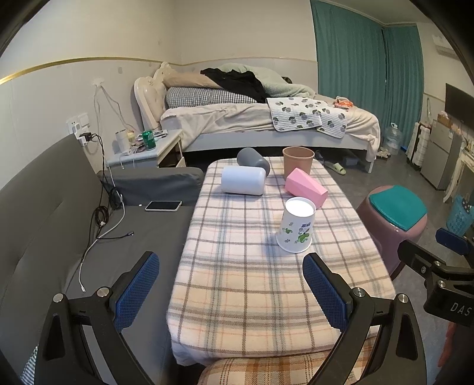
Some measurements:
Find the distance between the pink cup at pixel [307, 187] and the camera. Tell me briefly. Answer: About 39 cm.
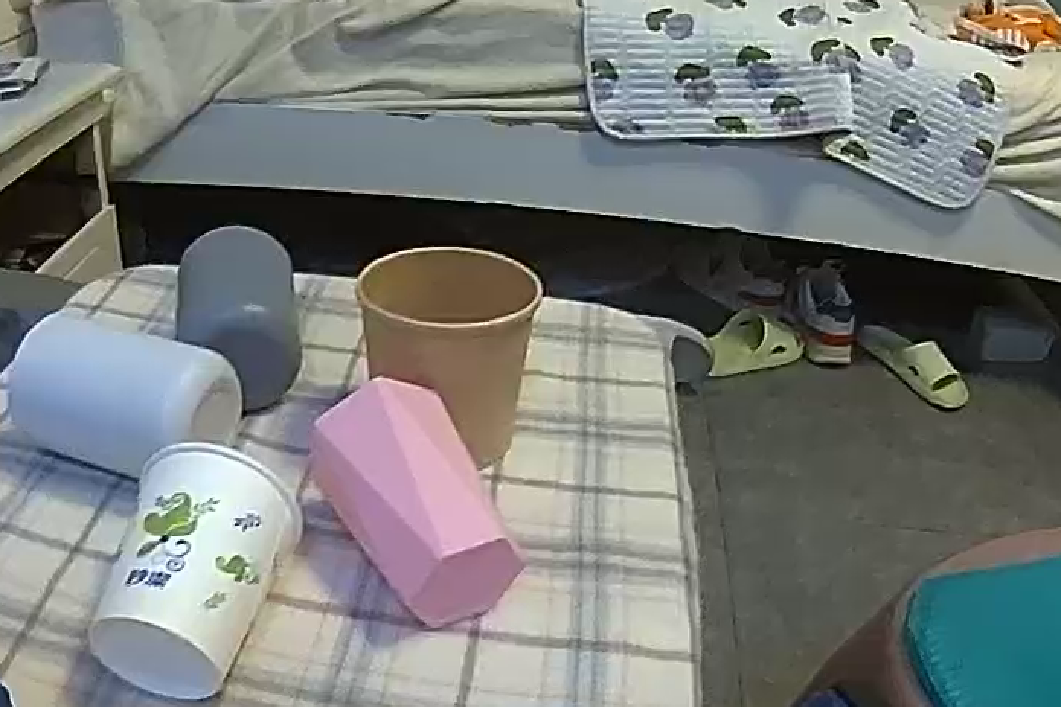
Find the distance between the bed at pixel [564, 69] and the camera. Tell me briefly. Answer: About 130 cm.
